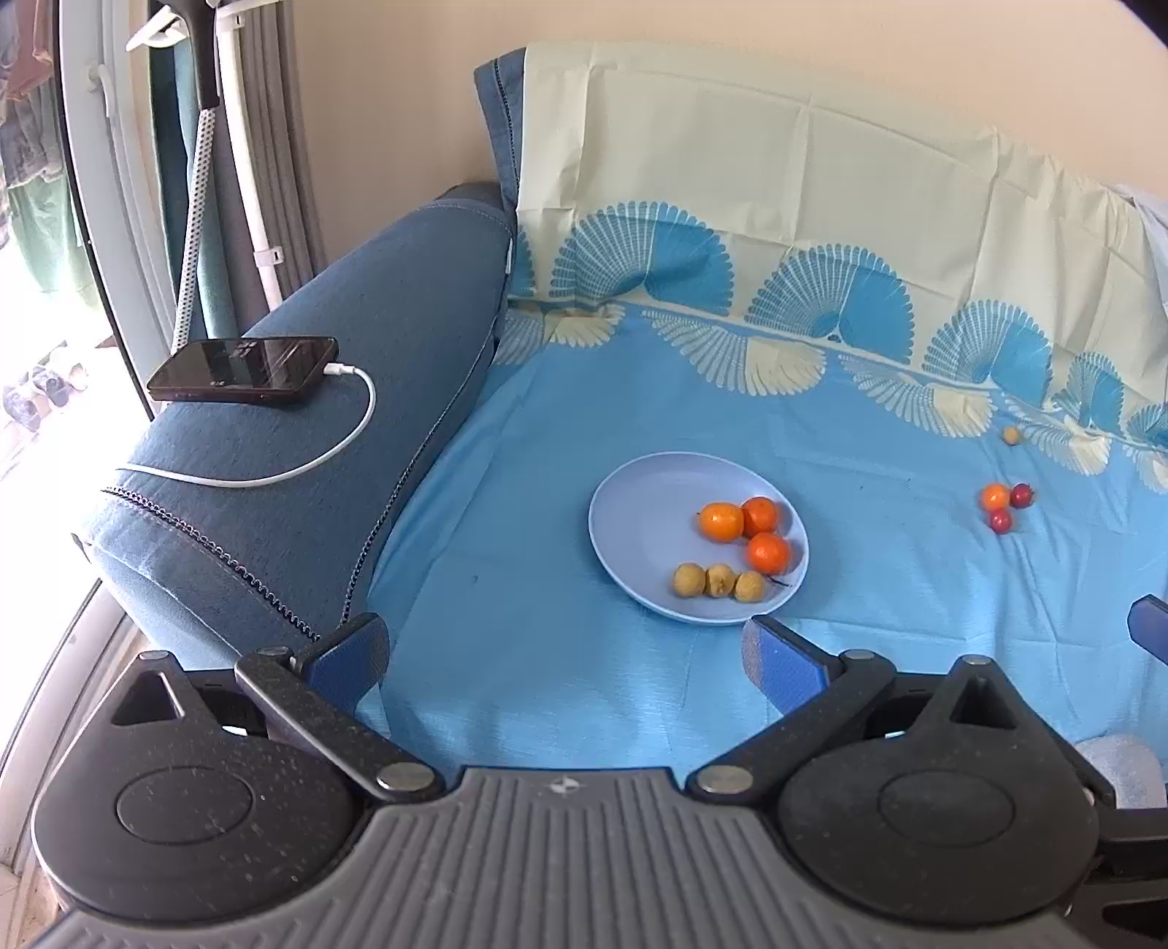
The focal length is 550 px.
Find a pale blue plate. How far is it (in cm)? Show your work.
Pixel: (642, 512)
Opposite edges: (590, 502), (805, 574)
Size in pixels = √((805 − 590)² + (574 − 502)²) = 227 px
Actual size ≈ 19.8 cm
Depth = focal length × actual size / size in pixels = 550 × 19.8 / 227 = 48.0 cm
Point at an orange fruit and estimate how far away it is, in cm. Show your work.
Pixel: (720, 518)
Opposite edges: (698, 522), (743, 522)
Size in pixels = 743 − 698 = 45 px
Actual size ≈ 4.0 cm
Depth = focal length × actual size / size in pixels = 550 × 4.0 / 45 = 48.9 cm
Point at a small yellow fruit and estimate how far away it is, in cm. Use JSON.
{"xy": [687, 578], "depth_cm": 41.8}
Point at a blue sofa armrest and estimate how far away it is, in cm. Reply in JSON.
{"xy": [220, 574], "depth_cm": 26.0}
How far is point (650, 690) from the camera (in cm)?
36.8
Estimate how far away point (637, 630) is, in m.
0.406
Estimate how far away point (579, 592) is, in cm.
43.0
